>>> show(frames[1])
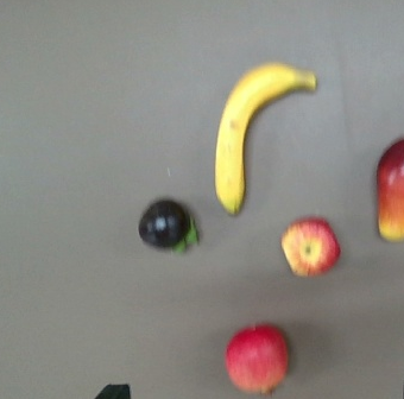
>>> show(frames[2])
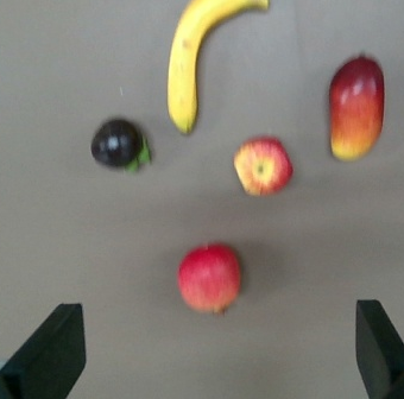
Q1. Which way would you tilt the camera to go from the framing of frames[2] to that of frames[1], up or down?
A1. up

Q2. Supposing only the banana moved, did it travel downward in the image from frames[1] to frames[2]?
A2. no

